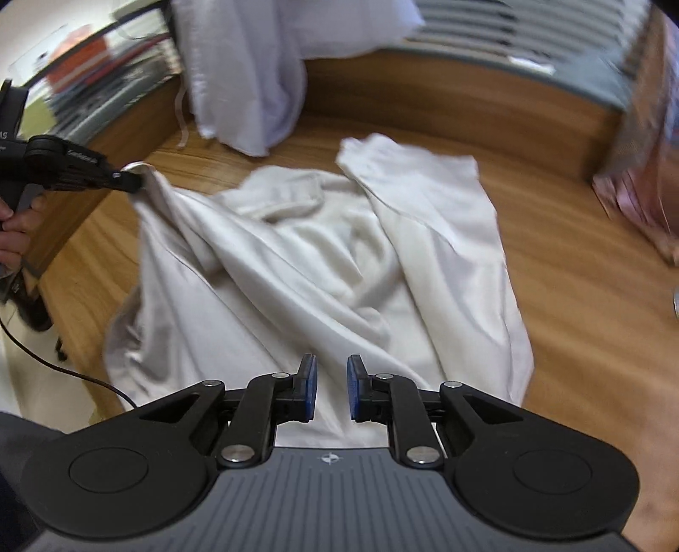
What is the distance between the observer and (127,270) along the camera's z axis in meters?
0.41

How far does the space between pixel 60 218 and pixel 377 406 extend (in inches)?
29.24

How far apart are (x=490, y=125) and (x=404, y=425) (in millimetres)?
436

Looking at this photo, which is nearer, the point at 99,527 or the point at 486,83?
the point at 99,527

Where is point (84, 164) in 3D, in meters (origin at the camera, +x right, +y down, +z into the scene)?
(-0.219, -0.121, 0.211)

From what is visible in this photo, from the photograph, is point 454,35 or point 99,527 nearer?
point 99,527

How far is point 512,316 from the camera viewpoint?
0.826 feet

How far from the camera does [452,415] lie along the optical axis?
7.6 centimetres

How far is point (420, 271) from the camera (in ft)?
0.90

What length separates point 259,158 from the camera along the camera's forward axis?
479 millimetres

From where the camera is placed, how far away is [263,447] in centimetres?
6.2

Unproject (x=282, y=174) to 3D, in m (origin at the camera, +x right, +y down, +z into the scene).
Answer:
(-0.059, -0.167, 0.408)

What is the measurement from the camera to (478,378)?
8.64 inches

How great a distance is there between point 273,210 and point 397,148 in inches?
6.77

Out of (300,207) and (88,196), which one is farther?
(88,196)

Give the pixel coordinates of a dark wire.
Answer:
(66, 371)

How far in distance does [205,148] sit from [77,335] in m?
0.41

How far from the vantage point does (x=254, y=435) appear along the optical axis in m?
0.07
